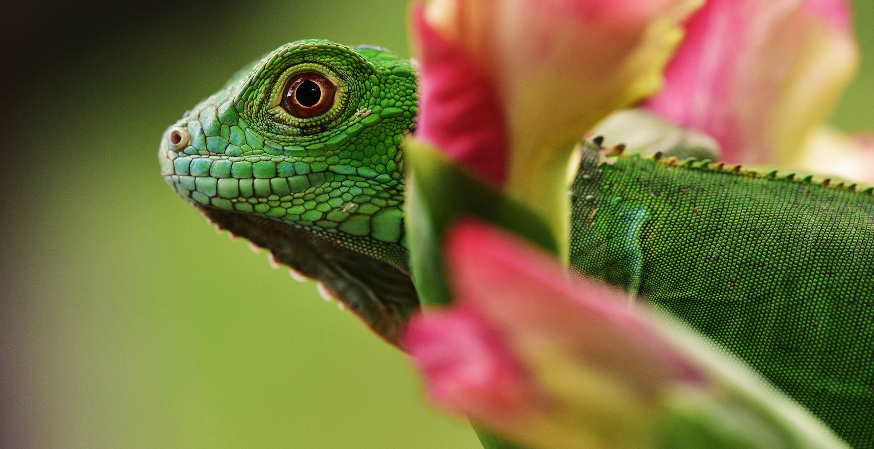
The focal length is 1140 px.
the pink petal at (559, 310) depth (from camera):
13cm
